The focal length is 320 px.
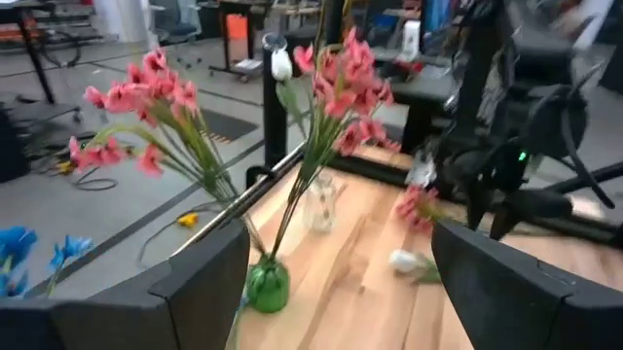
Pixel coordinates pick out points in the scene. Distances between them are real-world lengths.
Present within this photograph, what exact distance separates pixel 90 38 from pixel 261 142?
4.09 m

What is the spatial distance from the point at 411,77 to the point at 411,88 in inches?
4.41

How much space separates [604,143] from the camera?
320.0cm

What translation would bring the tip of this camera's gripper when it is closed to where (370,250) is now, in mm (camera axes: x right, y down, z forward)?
(95, 116, 479)

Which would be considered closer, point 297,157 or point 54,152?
point 297,157

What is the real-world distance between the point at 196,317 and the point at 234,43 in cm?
490.3

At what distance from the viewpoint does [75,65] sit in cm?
395.2

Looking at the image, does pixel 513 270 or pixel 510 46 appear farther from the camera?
pixel 510 46

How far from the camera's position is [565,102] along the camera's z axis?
0.34m

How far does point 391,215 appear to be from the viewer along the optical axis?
26.84 inches

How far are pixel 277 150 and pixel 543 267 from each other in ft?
5.69

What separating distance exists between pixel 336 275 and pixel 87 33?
19.793 ft

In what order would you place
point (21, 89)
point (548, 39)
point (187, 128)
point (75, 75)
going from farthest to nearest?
point (75, 75) → point (21, 89) → point (548, 39) → point (187, 128)

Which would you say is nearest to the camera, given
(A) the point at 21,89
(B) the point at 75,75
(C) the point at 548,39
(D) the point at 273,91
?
(C) the point at 548,39

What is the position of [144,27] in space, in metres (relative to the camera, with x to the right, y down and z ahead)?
(-2.729, -2.419, 5.018)

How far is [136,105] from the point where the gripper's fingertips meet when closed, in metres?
0.28

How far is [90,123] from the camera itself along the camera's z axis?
9.428 feet

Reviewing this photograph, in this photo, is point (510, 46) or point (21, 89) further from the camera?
point (21, 89)

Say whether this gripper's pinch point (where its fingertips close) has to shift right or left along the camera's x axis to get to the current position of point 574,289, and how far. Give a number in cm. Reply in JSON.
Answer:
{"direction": "right", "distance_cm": 4.1}

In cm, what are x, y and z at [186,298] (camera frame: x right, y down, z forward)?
(-2.6, 2.5, 6.4)

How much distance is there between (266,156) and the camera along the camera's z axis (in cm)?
183.7

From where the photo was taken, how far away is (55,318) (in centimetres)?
3.5

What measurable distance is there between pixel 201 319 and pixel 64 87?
4.37 m

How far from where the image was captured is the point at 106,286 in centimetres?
148.4

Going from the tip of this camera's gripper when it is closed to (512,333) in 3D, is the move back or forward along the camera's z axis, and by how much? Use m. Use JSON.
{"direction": "back", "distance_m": 0.039}

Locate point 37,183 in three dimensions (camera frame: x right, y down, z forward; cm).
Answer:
(-187.7, 3.6, 211.3)

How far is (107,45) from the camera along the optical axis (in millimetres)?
4928
